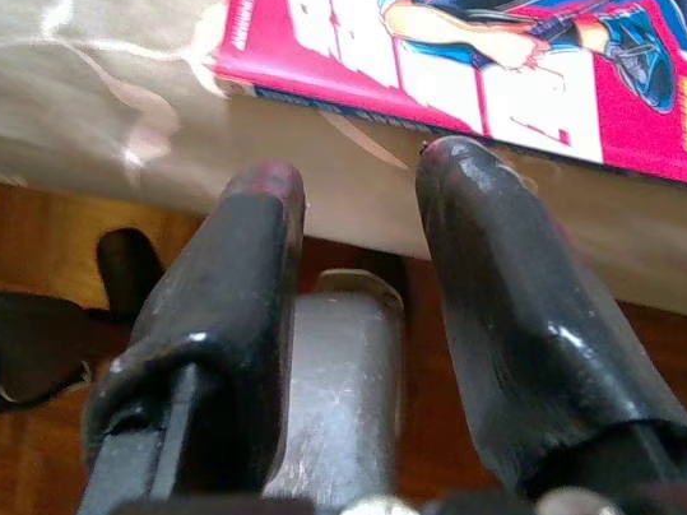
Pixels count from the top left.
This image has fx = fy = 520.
Input: Give me the range from the camera to the book at [481, 35]. Measure in meters. Leave out the unit.
Output: 0.184
Input: What's the depth of the spot at pixel [479, 156] in this frame? Measure in meters. Leave out the unit.
Output: 0.083
Input: Distance of the spot at pixel [214, 83] from the lens? Measure in meters. Leave out the unit.
Output: 0.202
Input: Does the spot at pixel [673, 161] lie beyond 0.4 m of the camera?
Output: no
Input: Quick sanity check: the spot at pixel [506, 93] more than 0.3 m out from the camera?
Output: no
Input: Where along the depth axis is the spot at pixel [678, 259], counting from the camera? Measure in meters. Leave out the unit.
Output: 0.209
